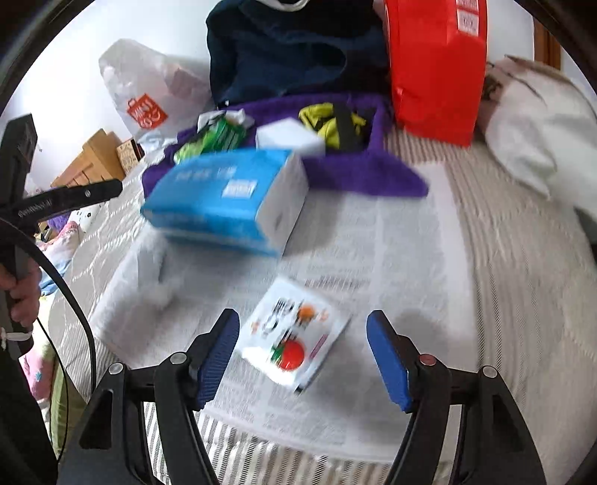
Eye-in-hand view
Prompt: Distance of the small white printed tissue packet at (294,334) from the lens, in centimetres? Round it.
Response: 15 centimetres.

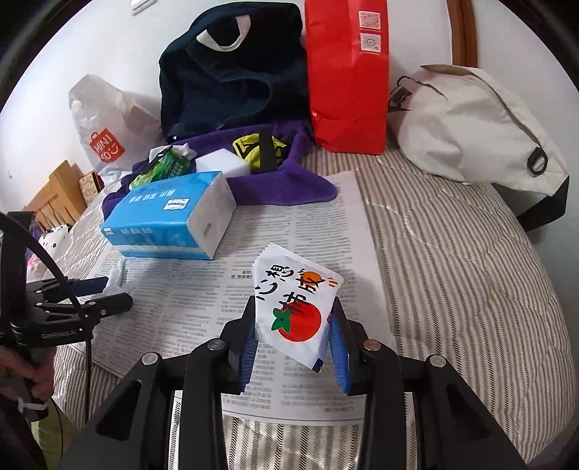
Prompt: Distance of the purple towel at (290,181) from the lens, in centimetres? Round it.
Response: 24 centimetres.

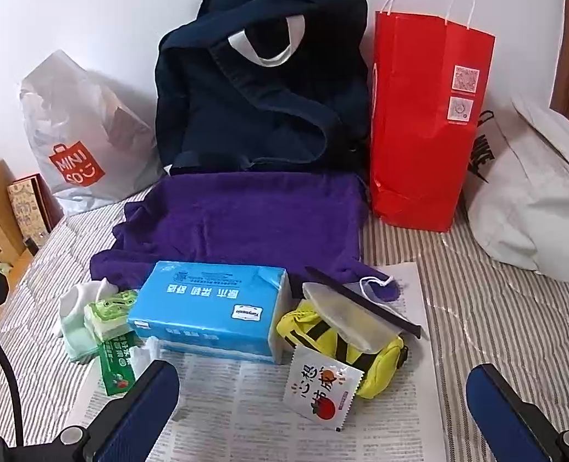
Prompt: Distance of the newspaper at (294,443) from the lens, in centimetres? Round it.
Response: 25 centimetres.

